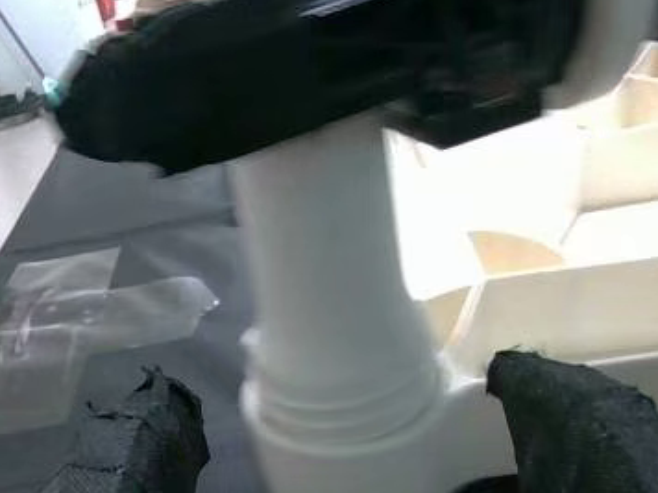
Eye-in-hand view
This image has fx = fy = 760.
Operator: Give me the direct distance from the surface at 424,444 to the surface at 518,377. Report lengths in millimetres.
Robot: 105 millimetres
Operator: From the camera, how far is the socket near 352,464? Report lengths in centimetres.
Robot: 19.1 centimetres
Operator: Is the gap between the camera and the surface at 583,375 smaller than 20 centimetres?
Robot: yep
